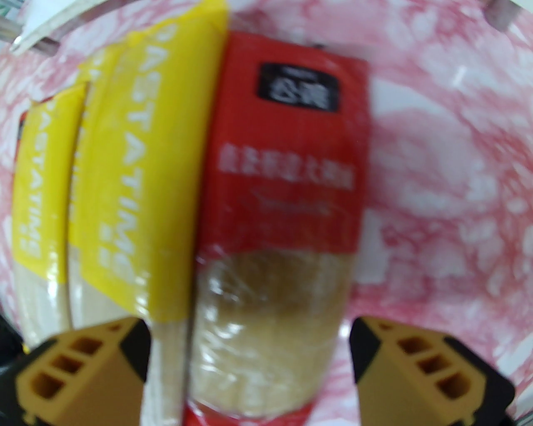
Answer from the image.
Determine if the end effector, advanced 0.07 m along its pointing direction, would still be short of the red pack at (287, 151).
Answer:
No.
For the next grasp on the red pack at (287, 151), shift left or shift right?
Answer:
Right.
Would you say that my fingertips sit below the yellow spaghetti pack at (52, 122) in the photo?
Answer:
Yes.
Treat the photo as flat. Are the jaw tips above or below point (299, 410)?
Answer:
Above.
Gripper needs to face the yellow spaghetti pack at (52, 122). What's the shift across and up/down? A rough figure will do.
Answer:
0.15 m to the left, 0.06 m up.
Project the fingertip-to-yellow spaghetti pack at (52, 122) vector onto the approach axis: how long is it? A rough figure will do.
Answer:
0.11 m.
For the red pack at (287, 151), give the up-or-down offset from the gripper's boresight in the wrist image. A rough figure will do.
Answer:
0.05 m up.
